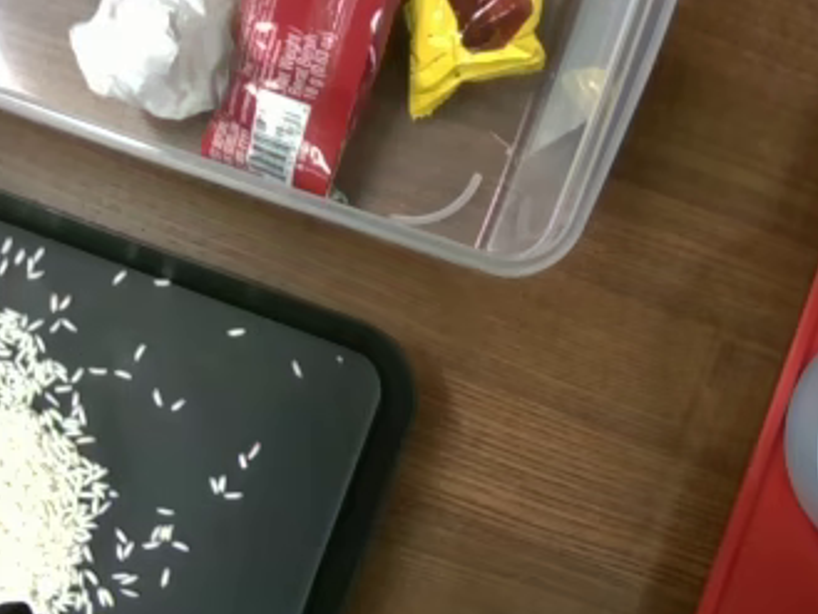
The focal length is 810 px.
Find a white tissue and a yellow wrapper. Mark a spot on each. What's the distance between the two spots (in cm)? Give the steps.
White tissue: at (150, 45), depth: about 23.3 cm
Yellow wrapper: at (476, 1), depth: about 26.5 cm
Gap across the image: about 9.9 cm
Depth gap = 26.5 - 23.3 = 3.2 cm
Total distance = sqrt(gap across the image^2 + depth gap^2) = sqrt(9.9^2 + 3.2^2) = 10.4 cm
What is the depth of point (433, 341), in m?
0.30
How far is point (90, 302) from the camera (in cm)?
28.8
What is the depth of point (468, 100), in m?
0.30
